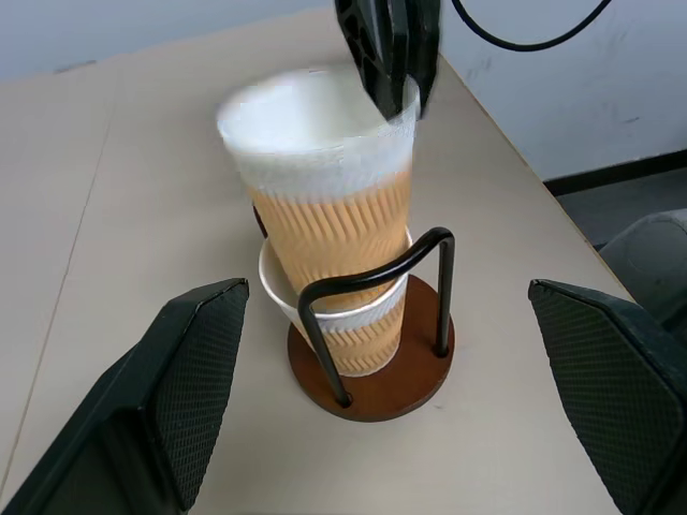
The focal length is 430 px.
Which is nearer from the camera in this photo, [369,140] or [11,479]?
[369,140]

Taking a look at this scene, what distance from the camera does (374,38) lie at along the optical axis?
136 millimetres

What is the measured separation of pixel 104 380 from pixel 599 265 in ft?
1.013

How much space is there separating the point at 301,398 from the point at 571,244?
0.217 metres

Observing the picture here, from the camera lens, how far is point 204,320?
0.254 ft

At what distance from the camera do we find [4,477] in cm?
25.3

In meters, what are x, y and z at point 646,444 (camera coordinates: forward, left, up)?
(0.064, -0.046, -0.029)

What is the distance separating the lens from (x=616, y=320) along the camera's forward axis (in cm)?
7.2

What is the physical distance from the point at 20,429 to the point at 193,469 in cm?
28.1

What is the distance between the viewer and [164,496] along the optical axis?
65mm

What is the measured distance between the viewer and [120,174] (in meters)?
0.425

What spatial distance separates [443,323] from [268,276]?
0.094 metres

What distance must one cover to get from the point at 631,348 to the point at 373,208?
9.3 centimetres

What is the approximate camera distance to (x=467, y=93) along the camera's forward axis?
43.1 cm

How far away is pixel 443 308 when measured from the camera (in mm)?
212

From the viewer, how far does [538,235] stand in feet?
1.017

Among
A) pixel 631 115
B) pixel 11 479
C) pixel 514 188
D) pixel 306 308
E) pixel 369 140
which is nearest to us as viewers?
pixel 369 140

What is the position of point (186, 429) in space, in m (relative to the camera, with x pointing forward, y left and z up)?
(0.069, 0.026, -0.028)

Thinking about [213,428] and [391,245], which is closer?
[213,428]

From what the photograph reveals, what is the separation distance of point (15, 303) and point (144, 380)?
0.365 m

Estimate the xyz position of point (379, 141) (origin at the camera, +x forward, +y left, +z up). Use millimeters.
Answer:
(128, -11, 36)

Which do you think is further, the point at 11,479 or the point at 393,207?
the point at 11,479

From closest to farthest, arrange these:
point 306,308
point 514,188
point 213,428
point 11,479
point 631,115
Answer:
point 213,428
point 306,308
point 11,479
point 514,188
point 631,115
